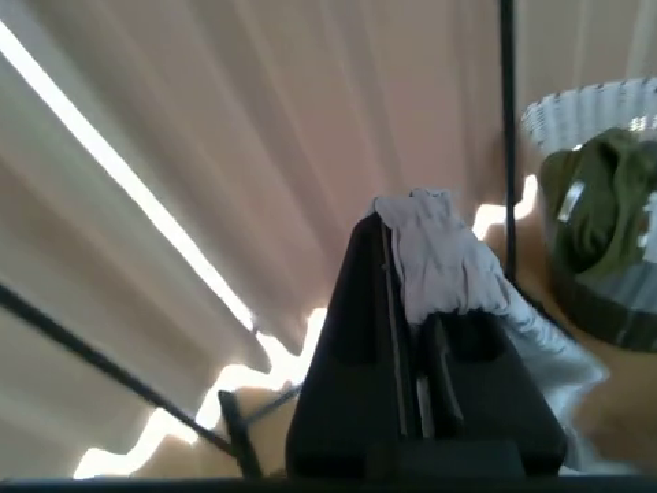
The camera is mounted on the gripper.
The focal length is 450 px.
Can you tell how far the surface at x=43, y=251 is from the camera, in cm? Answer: 74.8 cm.
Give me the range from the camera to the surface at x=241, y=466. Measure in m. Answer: 1.006 m.
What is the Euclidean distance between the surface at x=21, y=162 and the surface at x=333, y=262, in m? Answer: 0.600 m.
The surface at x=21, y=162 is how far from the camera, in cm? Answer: 67.8 cm.
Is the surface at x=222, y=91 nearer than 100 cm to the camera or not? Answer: Yes.
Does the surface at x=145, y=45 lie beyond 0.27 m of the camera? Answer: Yes.
